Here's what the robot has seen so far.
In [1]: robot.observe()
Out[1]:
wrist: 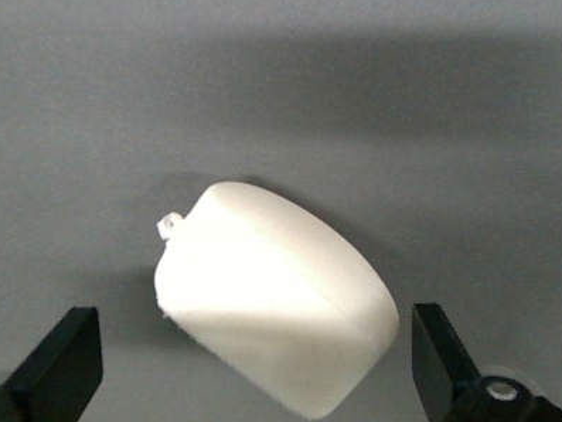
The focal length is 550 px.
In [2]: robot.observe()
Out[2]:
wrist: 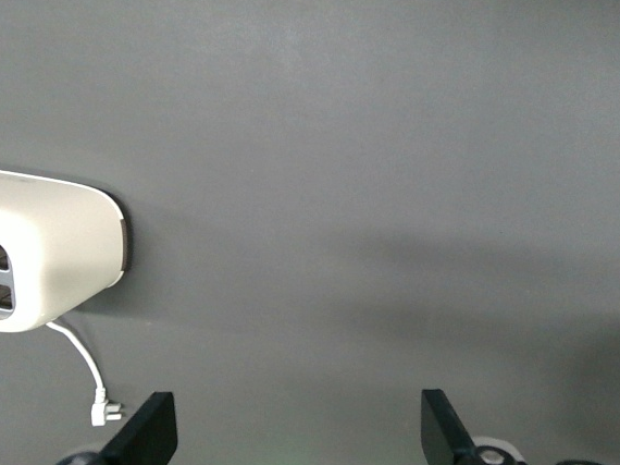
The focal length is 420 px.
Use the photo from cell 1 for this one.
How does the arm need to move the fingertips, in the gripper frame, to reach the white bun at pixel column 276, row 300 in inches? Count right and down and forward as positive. [+0.2, -0.9, -1.0]
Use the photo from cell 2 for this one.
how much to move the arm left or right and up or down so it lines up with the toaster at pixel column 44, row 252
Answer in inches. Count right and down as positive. [-10.3, -1.8]
